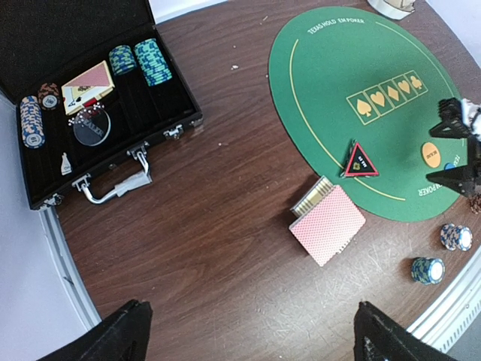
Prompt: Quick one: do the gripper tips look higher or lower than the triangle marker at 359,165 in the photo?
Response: lower

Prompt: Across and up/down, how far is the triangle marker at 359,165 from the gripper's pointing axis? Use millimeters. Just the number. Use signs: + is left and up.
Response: -166, -29

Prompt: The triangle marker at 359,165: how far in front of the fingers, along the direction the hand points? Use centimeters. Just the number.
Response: 27.9

